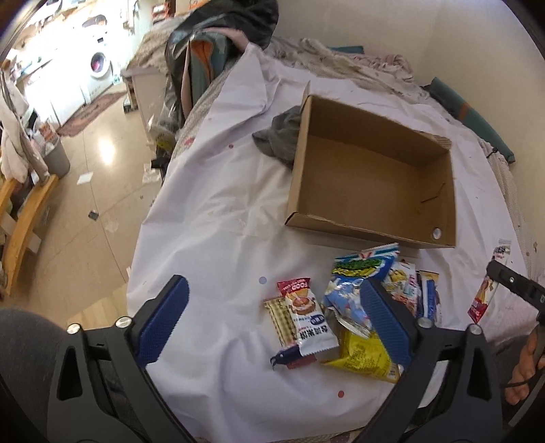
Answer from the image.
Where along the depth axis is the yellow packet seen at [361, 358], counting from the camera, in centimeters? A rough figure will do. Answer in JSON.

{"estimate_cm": 19}

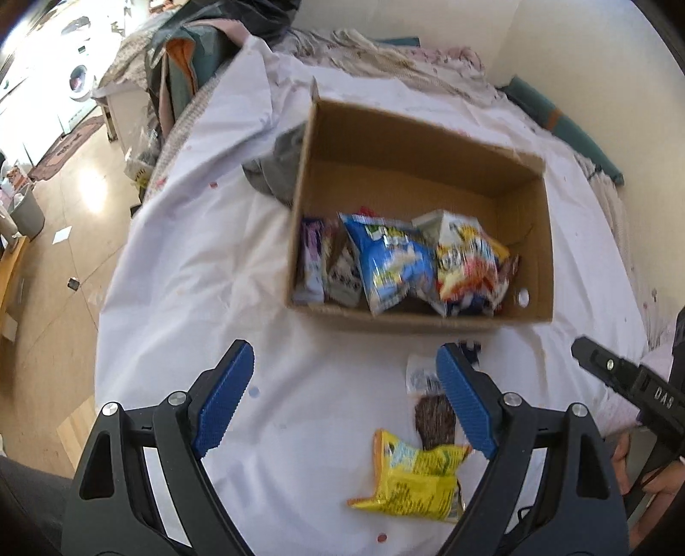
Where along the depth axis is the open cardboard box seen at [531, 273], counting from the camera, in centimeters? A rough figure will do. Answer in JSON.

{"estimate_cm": 26}

